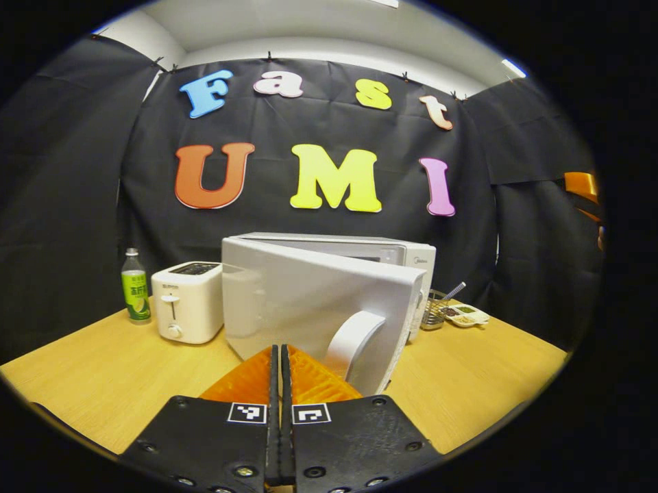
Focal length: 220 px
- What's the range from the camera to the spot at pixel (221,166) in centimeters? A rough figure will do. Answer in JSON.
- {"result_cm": 68}
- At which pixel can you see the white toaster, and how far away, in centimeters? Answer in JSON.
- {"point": [188, 301], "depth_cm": 32}
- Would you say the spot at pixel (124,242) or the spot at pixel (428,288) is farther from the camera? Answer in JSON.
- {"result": "spot at pixel (124,242)"}
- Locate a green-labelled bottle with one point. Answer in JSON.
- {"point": [136, 287]}
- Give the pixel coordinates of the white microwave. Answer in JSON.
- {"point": [391, 250]}
